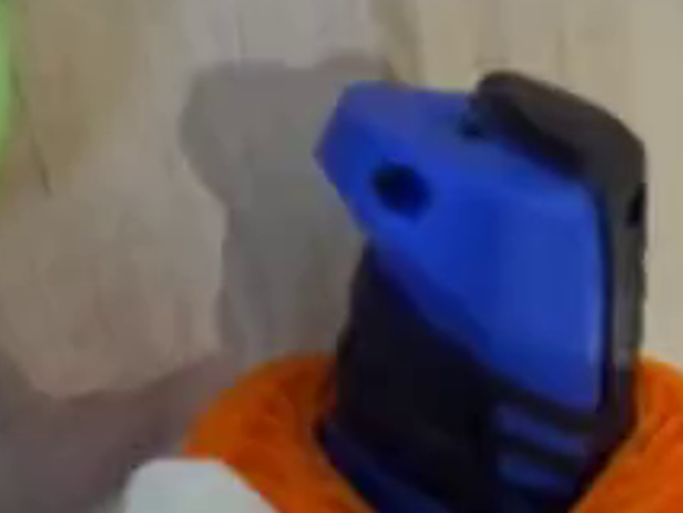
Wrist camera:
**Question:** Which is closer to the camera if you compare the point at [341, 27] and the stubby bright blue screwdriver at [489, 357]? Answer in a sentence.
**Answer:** Looking at the point at [341, 27] and the stubby bright blue screwdriver at [489, 357], the camera sits closer to the stubby bright blue screwdriver at [489, 357].

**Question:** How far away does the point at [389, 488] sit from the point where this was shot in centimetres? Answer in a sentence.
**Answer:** The depth at the point at [389, 488] is 17.2cm.

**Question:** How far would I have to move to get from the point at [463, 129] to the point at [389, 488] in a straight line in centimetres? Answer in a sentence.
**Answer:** The vector from the point at [463, 129] to the point at [389, 488] has a length of 5.4cm.

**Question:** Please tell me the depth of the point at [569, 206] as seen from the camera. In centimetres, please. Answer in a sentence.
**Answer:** The estimated depth of the point at [569, 206] from the camera is 15.9cm.

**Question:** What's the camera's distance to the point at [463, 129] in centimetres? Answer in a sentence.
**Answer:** The camera sees the point at [463, 129] at a depth of 16.9cm.

